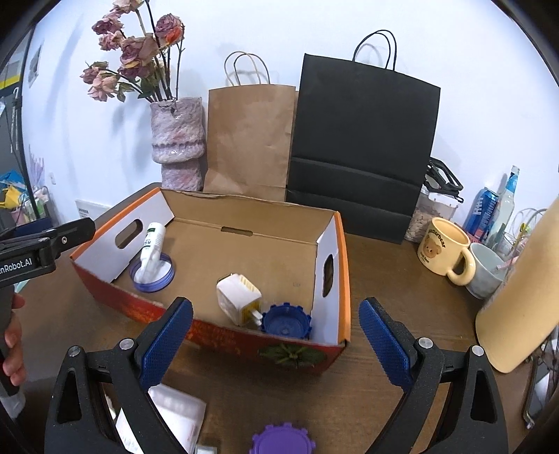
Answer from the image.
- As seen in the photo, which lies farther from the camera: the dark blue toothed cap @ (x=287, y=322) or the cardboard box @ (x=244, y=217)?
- The cardboard box is further away.
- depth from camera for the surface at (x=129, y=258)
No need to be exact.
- The camera is 27 centimetres from the surface at (x=129, y=258).
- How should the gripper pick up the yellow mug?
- Grip it gently by the handle or around its sides, and keep it upright in case there is something in it.
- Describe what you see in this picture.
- A robot gripper with blue pads faces a dark tabletop holding an open box with a few small items inside, with a flower vase, a brown paper bag, a black bag, a yellow mug and other things around it.
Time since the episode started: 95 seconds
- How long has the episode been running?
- The episode has been running for 95 seconds.
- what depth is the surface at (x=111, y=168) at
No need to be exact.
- It's roughly 61 centimetres from the lens.
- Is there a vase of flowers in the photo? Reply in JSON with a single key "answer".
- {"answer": "yes"}
